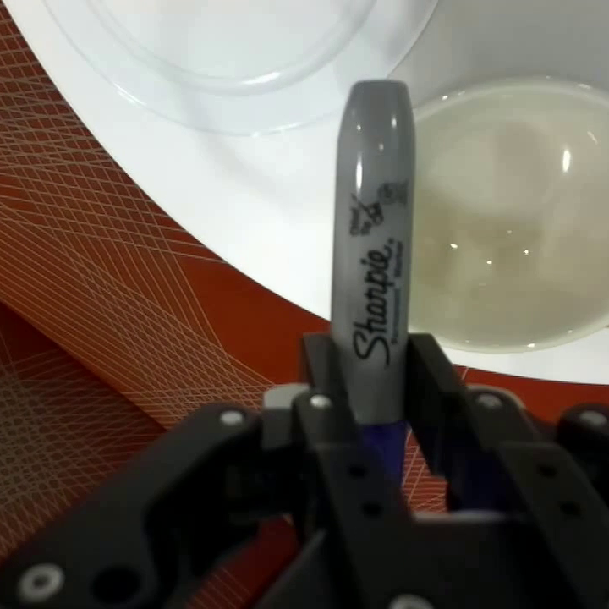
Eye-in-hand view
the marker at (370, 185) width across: 0.019 m
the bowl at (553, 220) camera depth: 0.283 m
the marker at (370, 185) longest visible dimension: 0.087 m
